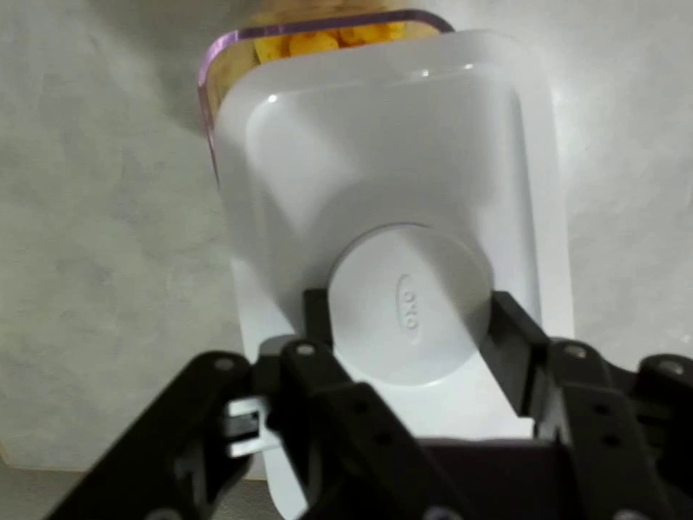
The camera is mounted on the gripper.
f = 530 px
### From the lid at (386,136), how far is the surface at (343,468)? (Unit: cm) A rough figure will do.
11cm

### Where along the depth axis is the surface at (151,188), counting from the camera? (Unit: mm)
406mm

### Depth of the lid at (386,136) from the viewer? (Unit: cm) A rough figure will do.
17cm

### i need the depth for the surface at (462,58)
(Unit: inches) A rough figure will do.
6in

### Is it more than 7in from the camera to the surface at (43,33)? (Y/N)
Y

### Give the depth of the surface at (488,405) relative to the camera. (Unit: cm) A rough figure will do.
18cm

